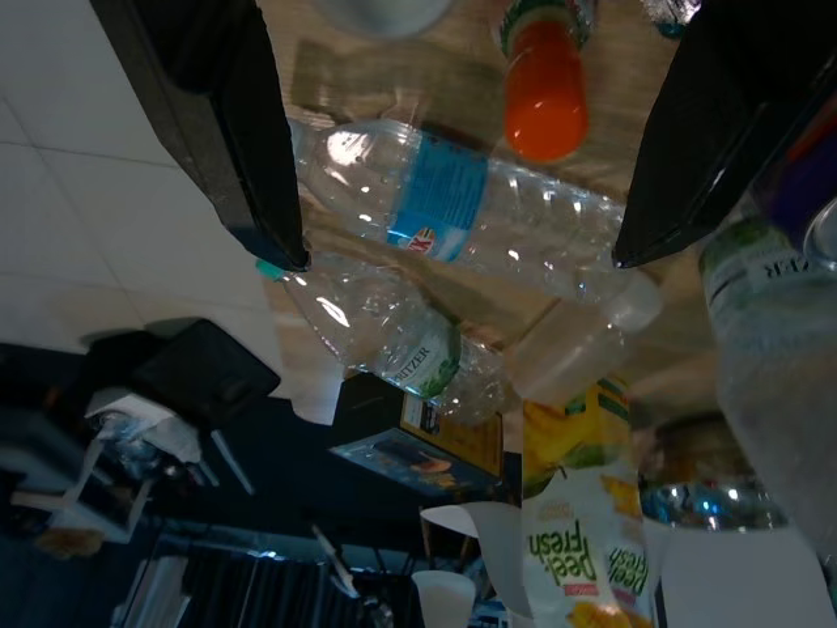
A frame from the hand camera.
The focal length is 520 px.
**Question:** For a 90 millimetres opening, is the blue label narrow enough?
**Answer:** yes

**Question:** Before I go further, how long is the blue label? A rough figure will do. Reply in plain English.
**Answer:** That's around 53 millimetres.

**Question:** Which is at a greater distance from the camera, the white cap located at (632, 310) or the small orange-capped bottle? Reply in plain English.
**Answer:** The white cap lies farther out.

**Question:** Work out how far the blue label is from the camera's viewpoint. A rough figure will do. Reply in plain English.
**Answer:** The blue label sits about 239 millimetres away.

